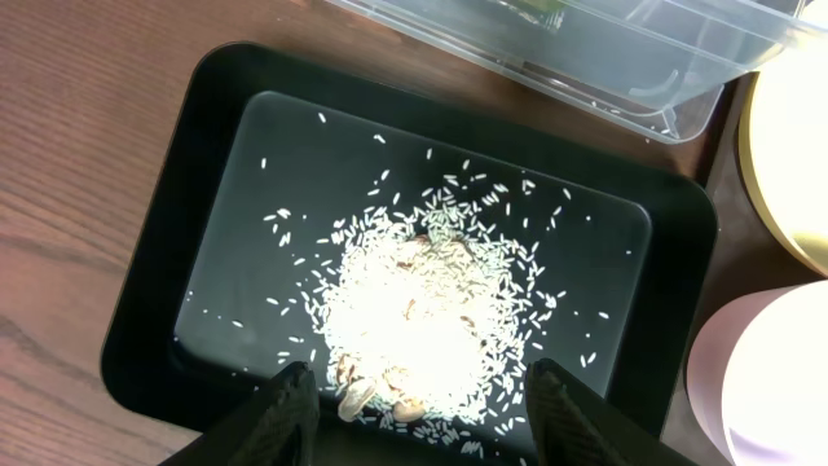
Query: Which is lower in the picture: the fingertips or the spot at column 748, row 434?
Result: the spot at column 748, row 434
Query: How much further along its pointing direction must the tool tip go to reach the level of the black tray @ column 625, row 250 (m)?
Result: 0.143
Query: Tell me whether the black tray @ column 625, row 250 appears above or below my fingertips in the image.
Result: above
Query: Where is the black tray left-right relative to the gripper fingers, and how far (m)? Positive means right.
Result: 0.121
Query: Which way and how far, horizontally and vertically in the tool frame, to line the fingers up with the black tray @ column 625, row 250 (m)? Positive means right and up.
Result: (0.121, -0.043)
